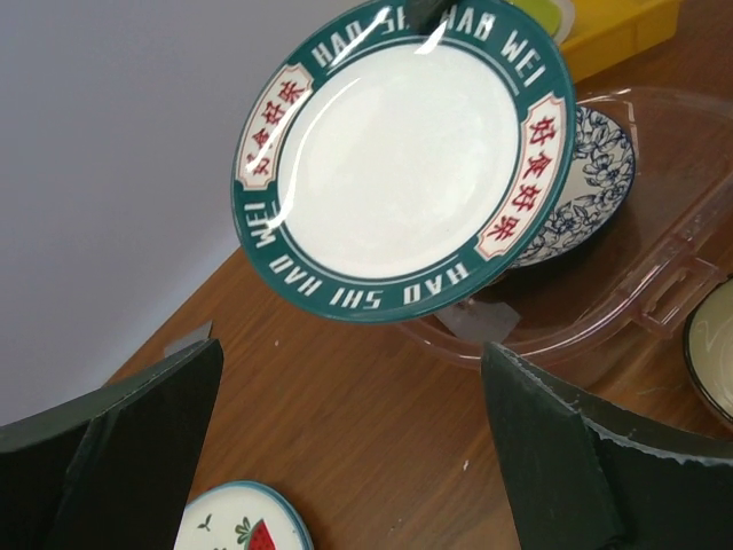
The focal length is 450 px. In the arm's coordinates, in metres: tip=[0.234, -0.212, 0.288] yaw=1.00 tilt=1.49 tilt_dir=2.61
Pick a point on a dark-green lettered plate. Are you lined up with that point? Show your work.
Dark-green lettered plate: pixel (401, 160)
Going straight down, the gripper lands at: (525, 497)
Error right in the picture ~ 0.008 m (as if seen from straight overhead; perspective puts the point's pixel left of the landing spot)
Error up in the picture ~ 0.139 m
Picture right, in the arm's axes = (cos(yaw), sin(yaw)) = (cos(1.00), sin(1.00)) = (0.540, 0.841)
Picture up, in the arm's axes = (-sin(yaw), cos(yaw)) = (-0.841, 0.540)
Move = error right * picture right + error up * picture up = 0.008 * (0.540, 0.841) + 0.139 * (-0.841, 0.540) = (-0.113, 0.082) m
Goal = tip + move = (0.234, -0.212) + (-0.113, 0.082) = (0.121, -0.130) m
Length of the move = sqrt((-0.113)**2 + 0.082**2) = 0.140 m
Lined up (within 0.02 m)? 0.140 >= 0.02, so no
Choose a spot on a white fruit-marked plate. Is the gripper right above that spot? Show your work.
White fruit-marked plate: pixel (235, 527)
Going straight down, the gripper lands at: (525, 497)
Error right in the picture ~ -0.268 m
Error up in the picture ~ -0.006 m
Picture right, in the arm's axes = (cos(yaw), sin(yaw)) = (cos(1.00), sin(1.00)) = (0.540, 0.841)
Picture up, in the arm's axes = (-sin(yaw), cos(yaw)) = (-0.841, 0.540)
Move = error right * picture right + error up * picture up = -0.268 * (0.540, 0.841) + (-0.006) * (-0.841, 0.540) = (-0.140, -0.229) m
Goal = tip + move = (0.234, -0.212) + (-0.140, -0.229) = (0.094, -0.441) m
Length of the move = sqrt((-0.140)**2 + (-0.229)**2) = 0.268 m
Lined up (within 0.02 m)? 0.268 >= 0.02, so no
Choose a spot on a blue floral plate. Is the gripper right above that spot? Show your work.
Blue floral plate: pixel (582, 183)
Going straight down, the gripper lands at: (525, 497)
Error right in the picture ~ 0.116 m
Error up in the picture ~ 0.252 m
Picture right, in the arm's axes = (cos(yaw), sin(yaw)) = (cos(1.00), sin(1.00)) = (0.540, 0.841)
Picture up, in the arm's axes = (-sin(yaw), cos(yaw)) = (-0.841, 0.540)
Move = error right * picture right + error up * picture up = 0.116 * (0.540, 0.841) + 0.252 * (-0.841, 0.540) = (-0.149, 0.234) m
Goal = tip + move = (0.234, -0.212) + (-0.149, 0.234) = (0.085, 0.022) m
Length of the move = sqrt((-0.149)**2 + 0.234**2) = 0.277 m
Lined up (within 0.02 m)? 0.277 >= 0.02, so no
